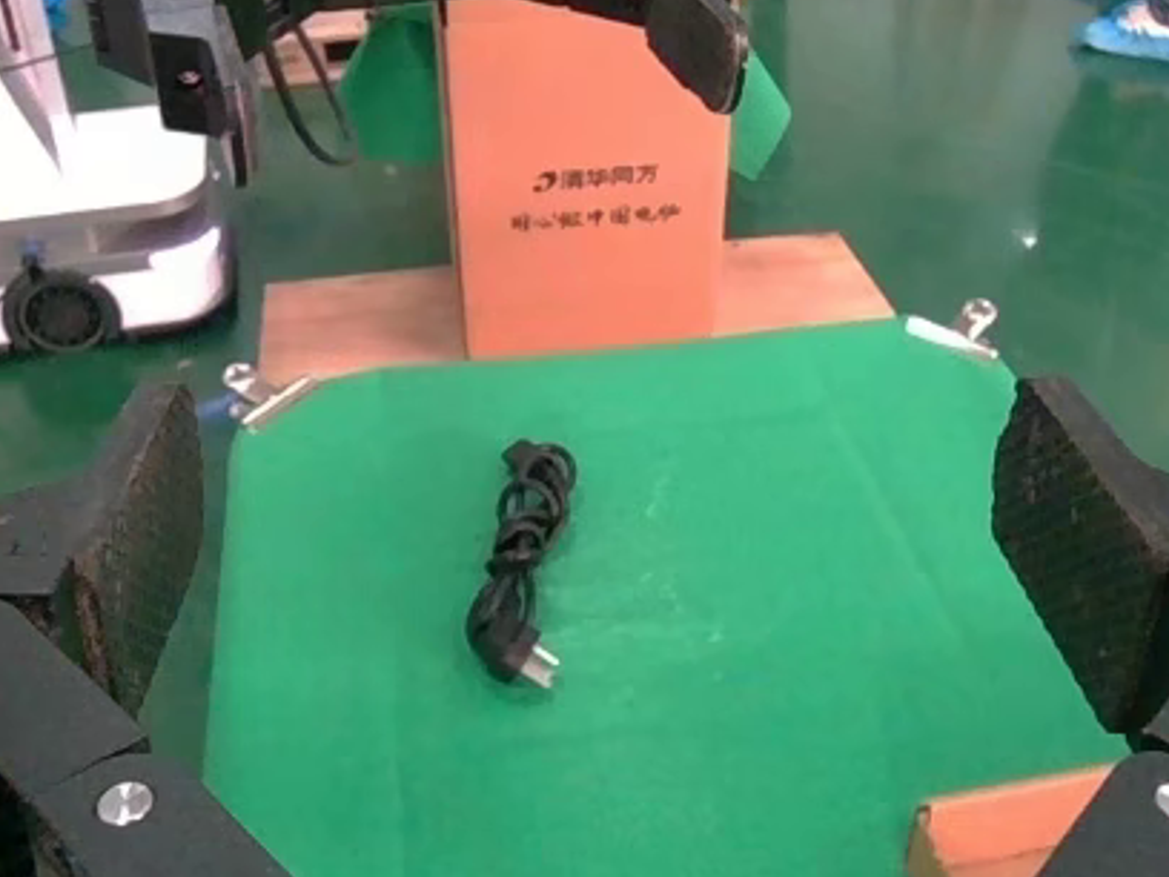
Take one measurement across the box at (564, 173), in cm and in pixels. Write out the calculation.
True size ~ 41.2 cm
Opposite edges: (449, 178), (727, 166)
Apparent size = sqrt((727 - 449)**2 + (178 - 166)**2) = 278 px
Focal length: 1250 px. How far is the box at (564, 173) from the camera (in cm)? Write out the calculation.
Depth = focal length * true size / apparent size = 1250 * 41.2 / 278 = 185.3 cm
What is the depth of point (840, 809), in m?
0.645
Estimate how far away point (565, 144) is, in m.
1.792
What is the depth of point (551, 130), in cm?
177.7
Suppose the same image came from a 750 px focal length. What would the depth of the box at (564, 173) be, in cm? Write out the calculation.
Depth = focal length * true size / apparent size = 750 * 41.2 / 278 = 111.2 cm
